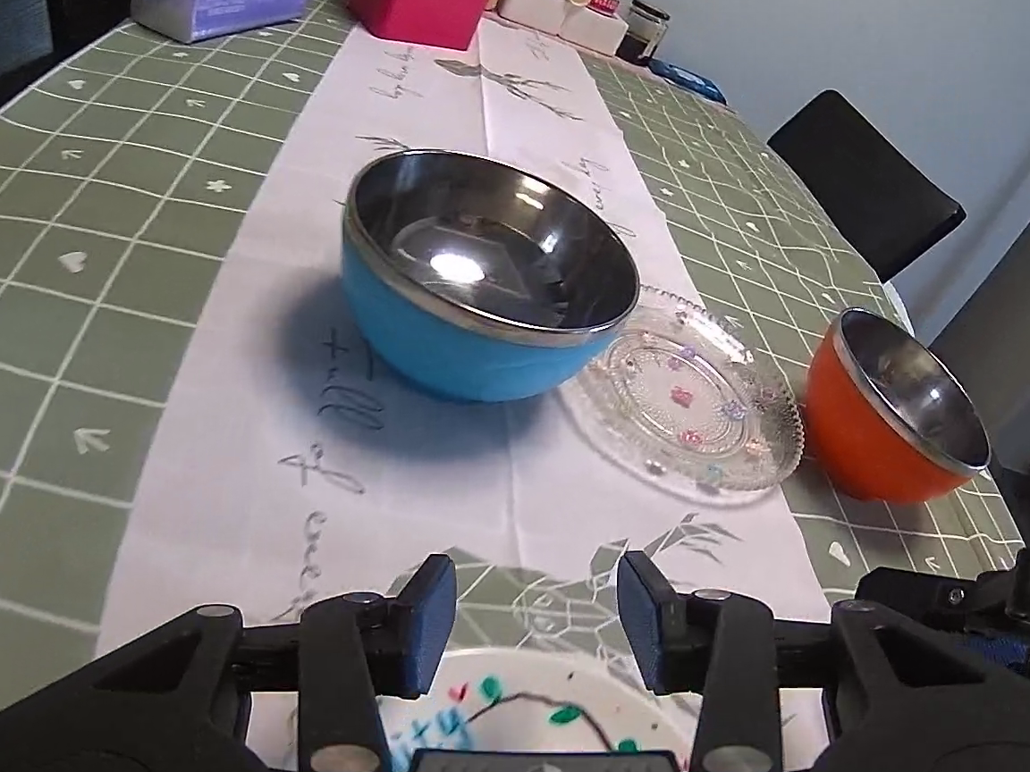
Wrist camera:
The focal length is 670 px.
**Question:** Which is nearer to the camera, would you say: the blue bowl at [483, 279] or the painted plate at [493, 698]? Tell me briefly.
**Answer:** The painted plate.

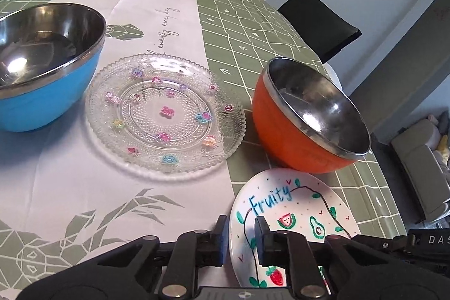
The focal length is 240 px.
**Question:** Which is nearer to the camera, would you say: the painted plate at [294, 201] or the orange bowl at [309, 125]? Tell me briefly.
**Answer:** The orange bowl.

